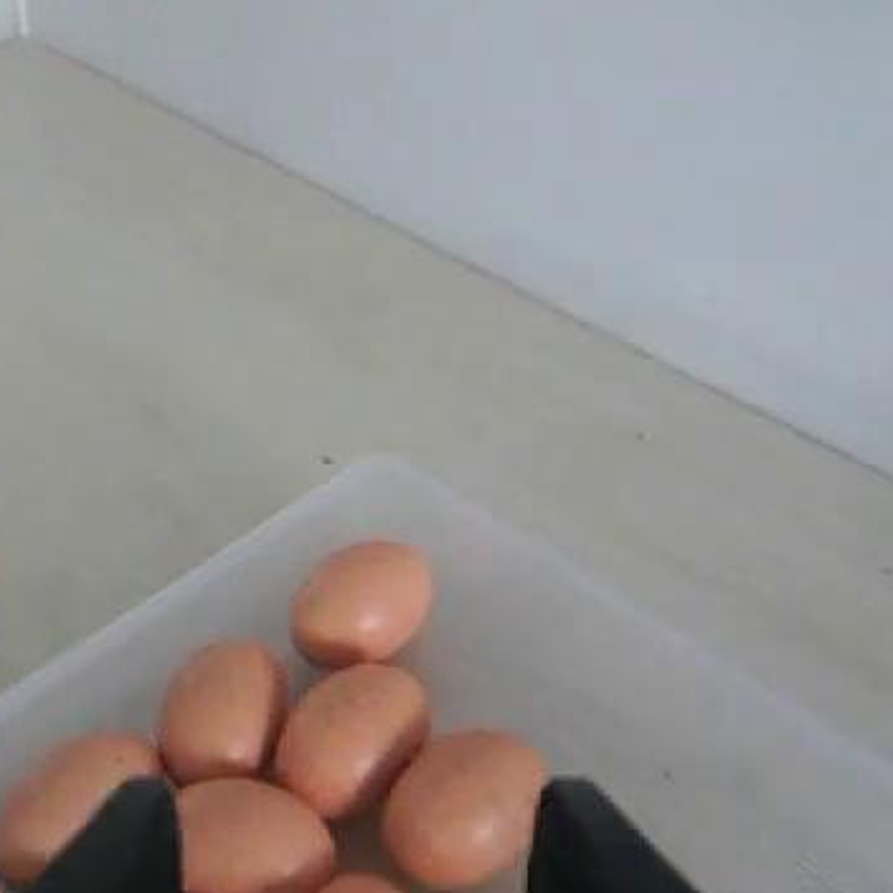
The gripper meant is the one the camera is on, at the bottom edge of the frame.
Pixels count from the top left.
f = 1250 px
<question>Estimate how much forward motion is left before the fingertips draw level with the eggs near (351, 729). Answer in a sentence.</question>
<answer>The gripper's remaining advance to be level with the eggs near (351, 729) is 24.6 cm.</answer>
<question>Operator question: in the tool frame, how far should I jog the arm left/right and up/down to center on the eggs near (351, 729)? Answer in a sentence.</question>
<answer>The alignment correction needed for the eggs near (351, 729) in gripper coordinates is 0.1 cm to the left and 12.3 cm down.</answer>
